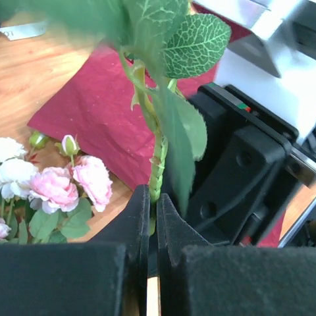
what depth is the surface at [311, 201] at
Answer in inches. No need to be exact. around 28 inches
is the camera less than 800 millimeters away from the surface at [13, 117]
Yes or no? yes
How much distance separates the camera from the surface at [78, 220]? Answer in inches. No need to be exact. around 16 inches
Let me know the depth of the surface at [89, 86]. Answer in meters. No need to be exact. around 0.57 meters
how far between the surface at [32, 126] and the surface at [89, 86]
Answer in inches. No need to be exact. around 6 inches
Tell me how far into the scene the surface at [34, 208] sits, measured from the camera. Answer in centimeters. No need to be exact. around 39 centimeters
